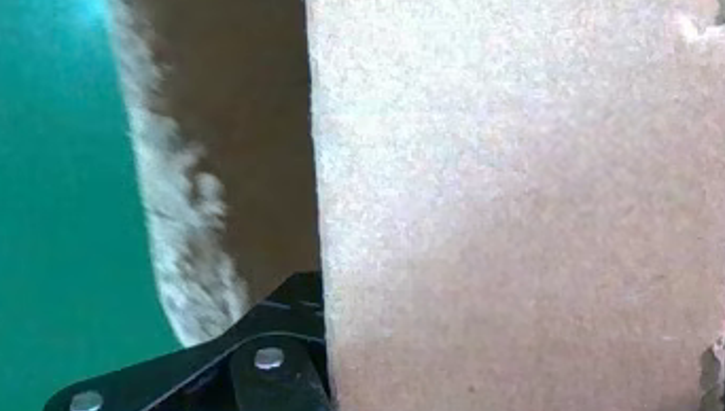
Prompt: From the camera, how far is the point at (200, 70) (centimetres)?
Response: Maybe 20.5cm.

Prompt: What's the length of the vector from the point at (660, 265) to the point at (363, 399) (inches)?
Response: That's roughly 1.8in.

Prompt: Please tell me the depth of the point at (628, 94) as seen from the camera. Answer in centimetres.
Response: Depth: 11.5cm.

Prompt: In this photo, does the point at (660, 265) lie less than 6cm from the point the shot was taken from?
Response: no

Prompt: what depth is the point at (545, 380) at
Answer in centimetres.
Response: I'd estimate 12.4cm.

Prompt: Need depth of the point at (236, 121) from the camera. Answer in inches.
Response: Maybe 8.3in.

